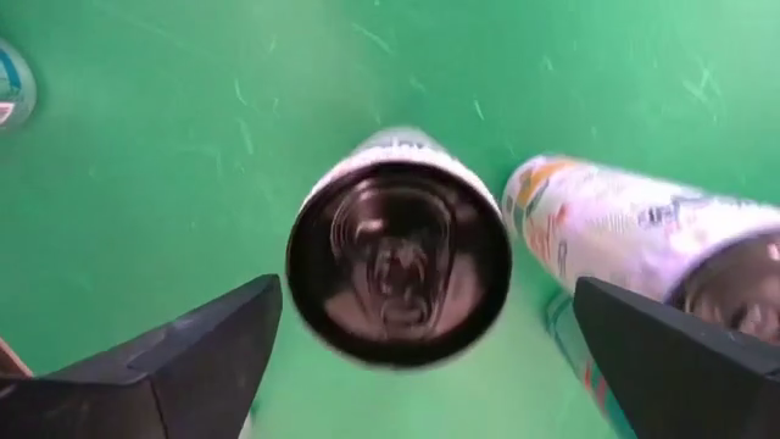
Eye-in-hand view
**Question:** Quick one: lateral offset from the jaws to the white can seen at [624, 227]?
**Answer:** About 6.4 centimeters right, I think.

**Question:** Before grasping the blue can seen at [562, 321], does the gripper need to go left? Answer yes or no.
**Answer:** no

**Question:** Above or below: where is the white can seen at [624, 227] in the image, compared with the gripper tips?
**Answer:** The white can seen at [624, 227] appears above the gripper tips in the image.

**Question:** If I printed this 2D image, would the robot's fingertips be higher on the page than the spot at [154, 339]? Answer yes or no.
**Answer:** Yes.

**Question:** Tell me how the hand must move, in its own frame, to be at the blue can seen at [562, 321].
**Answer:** Shift 9.9 centimeters right, 9.2 centimeters down and 12.2 centimeters forward.

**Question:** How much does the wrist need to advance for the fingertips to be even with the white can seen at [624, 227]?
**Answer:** 2.1 centimeters in the pointing direction.

